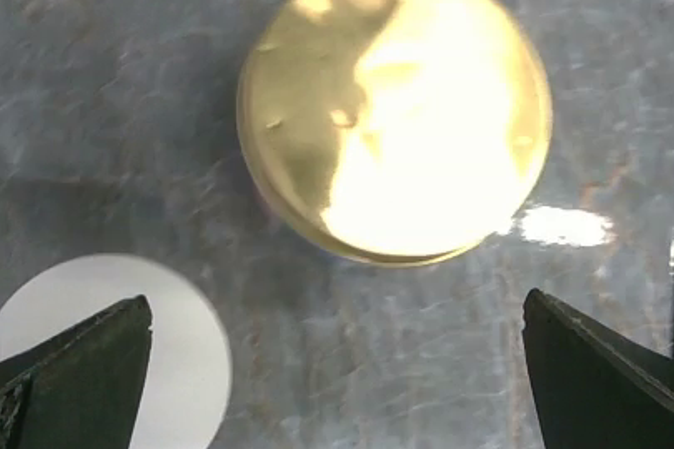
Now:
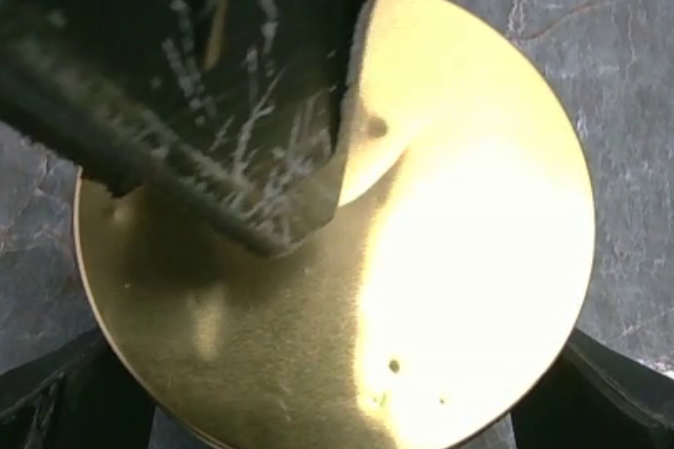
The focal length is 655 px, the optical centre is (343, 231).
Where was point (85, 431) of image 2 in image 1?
on the gripper
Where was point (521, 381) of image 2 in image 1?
moved
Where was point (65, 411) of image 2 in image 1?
on the gripper
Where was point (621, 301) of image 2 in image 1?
hidden
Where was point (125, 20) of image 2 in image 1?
moved
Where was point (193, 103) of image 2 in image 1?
moved
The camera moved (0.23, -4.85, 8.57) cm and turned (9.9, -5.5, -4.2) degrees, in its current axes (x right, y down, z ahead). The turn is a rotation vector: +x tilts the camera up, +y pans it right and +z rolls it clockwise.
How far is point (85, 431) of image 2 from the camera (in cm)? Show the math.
In image 1: it moves with the camera, so can't triangulate
Depth ≈ 9.8 cm
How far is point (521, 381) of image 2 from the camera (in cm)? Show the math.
In image 1: it moved, so can't triangulate
Depth ≈ 9.5 cm
